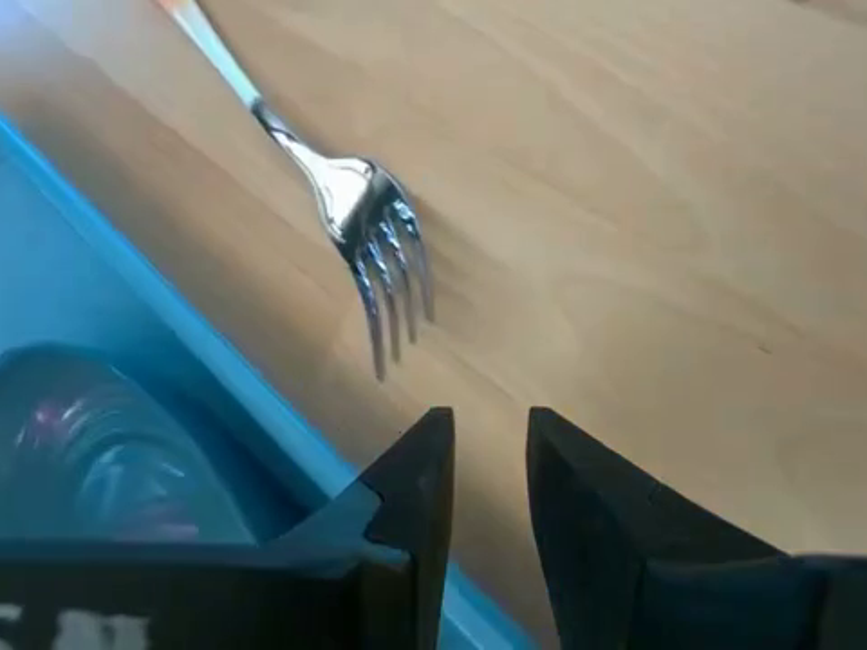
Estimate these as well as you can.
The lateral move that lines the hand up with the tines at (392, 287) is 2.1 cm left.
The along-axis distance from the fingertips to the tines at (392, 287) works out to 5.1 cm.
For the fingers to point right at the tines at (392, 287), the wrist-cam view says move up.
